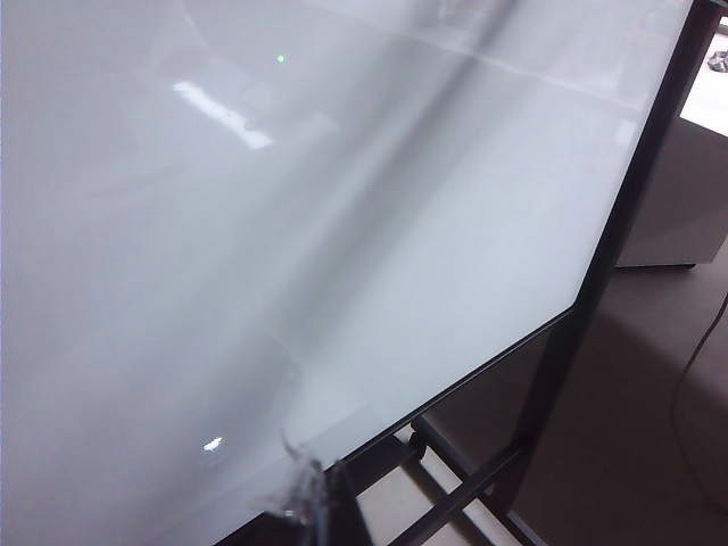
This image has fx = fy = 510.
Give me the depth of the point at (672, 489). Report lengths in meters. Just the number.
1.188
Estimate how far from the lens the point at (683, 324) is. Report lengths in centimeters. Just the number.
159.6
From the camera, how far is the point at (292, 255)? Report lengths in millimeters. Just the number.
327
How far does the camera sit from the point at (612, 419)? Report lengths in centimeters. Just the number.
133.2
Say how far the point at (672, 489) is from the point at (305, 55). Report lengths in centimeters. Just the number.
132.0
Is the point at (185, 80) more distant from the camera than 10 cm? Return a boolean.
True
